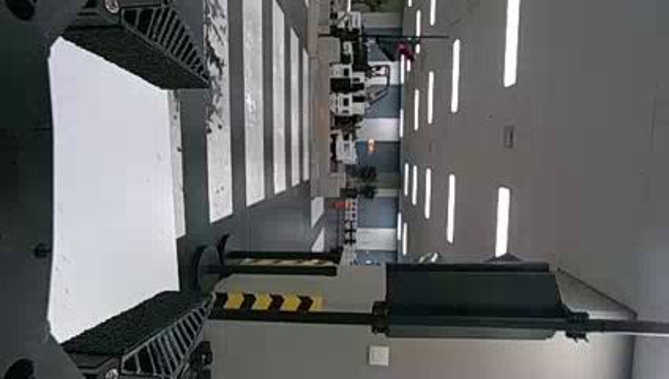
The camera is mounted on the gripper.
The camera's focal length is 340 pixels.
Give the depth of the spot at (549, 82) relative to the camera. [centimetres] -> 302 cm
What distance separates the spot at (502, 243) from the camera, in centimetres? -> 398 cm
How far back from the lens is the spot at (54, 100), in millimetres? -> 355 mm
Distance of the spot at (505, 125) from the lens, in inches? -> 156 in
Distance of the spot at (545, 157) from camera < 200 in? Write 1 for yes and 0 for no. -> 1
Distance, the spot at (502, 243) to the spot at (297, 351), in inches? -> 111 in
